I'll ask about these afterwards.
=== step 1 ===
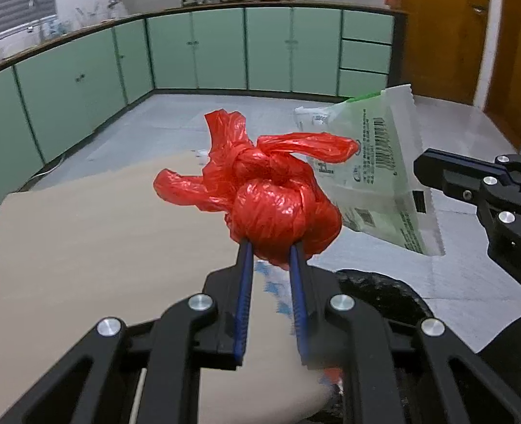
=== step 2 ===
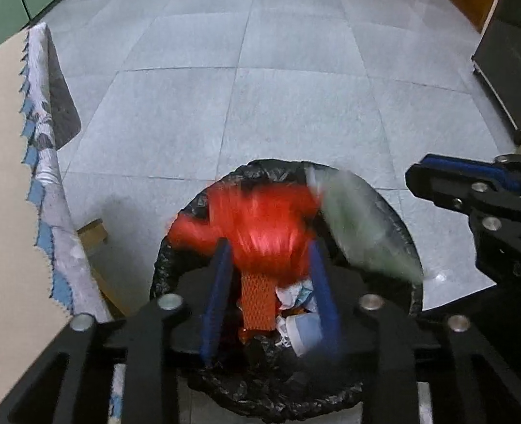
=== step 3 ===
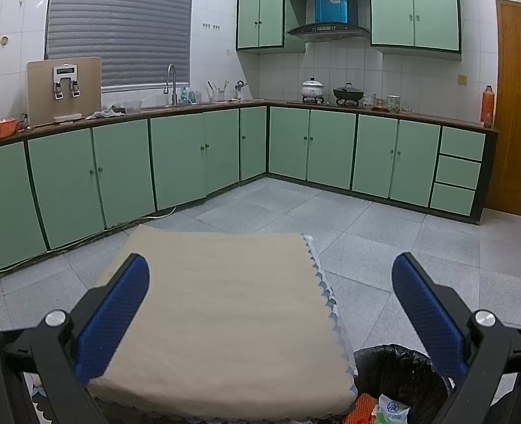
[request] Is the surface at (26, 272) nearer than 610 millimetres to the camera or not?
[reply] no
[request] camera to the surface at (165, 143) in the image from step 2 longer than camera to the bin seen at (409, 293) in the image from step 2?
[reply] yes
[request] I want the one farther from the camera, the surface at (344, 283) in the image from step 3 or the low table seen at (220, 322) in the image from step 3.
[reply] the surface at (344, 283) in the image from step 3
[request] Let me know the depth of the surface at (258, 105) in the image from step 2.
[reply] 902 millimetres
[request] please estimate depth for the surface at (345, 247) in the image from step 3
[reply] 1843 millimetres
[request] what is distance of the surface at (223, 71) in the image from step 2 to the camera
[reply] 986 millimetres
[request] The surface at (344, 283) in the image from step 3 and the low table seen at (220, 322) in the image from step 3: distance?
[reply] 1075 millimetres
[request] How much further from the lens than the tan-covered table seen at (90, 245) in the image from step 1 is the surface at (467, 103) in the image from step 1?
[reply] 1838 millimetres
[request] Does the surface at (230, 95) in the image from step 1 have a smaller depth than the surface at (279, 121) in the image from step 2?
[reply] no
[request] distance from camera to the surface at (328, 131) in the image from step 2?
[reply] 854 millimetres
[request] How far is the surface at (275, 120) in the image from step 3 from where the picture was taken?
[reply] 2863 millimetres
